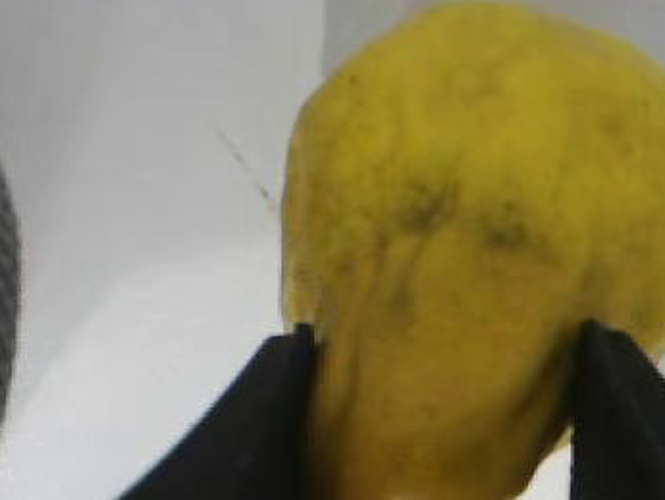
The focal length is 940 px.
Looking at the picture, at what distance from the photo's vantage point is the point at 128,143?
0.627 ft

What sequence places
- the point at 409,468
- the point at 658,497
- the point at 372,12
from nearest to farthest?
the point at 658,497 < the point at 409,468 < the point at 372,12

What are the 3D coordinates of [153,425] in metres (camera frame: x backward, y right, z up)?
(-0.213, -0.038, -0.037)

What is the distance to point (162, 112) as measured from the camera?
0.19m

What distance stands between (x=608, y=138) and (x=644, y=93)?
1.4cm

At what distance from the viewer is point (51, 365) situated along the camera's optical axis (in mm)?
213

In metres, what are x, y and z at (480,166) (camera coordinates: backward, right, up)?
(-0.116, 0.018, 0.010)

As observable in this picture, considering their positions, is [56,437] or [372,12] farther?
[56,437]

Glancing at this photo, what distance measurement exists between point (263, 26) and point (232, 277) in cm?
5.1

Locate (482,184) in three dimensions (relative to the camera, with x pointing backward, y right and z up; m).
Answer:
(-0.115, 0.018, 0.008)

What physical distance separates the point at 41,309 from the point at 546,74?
127mm

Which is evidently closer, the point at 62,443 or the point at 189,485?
the point at 189,485

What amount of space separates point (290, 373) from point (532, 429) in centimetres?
2.9

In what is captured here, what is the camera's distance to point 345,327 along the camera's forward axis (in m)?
0.11

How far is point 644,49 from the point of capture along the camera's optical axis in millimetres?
164

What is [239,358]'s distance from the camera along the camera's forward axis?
20.3 centimetres

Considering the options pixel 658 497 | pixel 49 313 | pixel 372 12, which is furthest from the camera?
pixel 49 313

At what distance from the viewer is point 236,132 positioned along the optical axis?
0.19m

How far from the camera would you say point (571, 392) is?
115 mm

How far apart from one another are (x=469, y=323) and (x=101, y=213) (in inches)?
4.36

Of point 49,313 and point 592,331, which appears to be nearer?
point 592,331

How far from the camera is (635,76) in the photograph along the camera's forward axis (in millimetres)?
135
